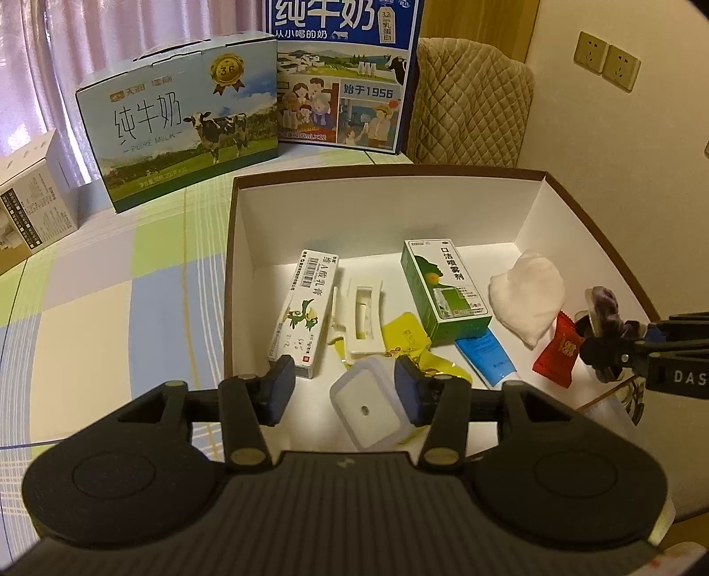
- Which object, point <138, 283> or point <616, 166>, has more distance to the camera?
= point <616, 166>
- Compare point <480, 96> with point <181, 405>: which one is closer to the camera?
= point <181, 405>
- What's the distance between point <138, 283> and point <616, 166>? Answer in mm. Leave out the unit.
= 928
